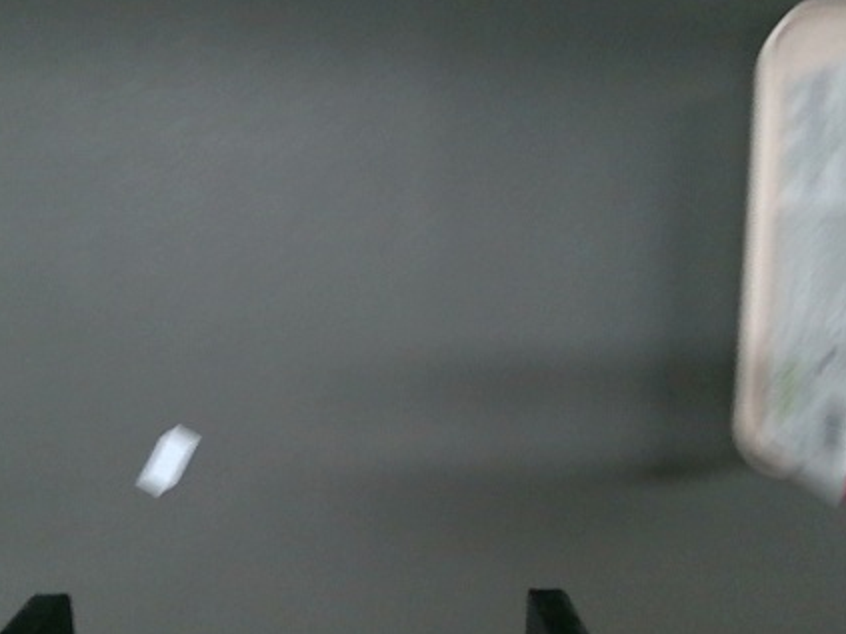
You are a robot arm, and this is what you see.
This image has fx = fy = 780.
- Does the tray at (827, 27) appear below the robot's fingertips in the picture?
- No.
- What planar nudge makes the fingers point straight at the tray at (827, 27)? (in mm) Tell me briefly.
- That's 279 mm right and 184 mm up.
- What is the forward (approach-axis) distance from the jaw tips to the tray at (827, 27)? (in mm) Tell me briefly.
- Estimated 299 mm.
